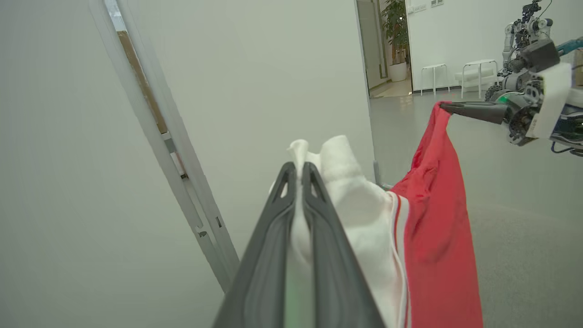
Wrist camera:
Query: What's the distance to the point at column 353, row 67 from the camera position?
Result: 42.9in
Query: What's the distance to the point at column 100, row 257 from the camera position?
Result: 18.5in
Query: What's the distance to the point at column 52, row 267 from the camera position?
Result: 16.4in
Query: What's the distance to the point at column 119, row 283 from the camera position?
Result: 19.5in
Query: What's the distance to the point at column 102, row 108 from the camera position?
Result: 18.1in
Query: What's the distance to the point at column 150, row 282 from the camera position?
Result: 21.4in
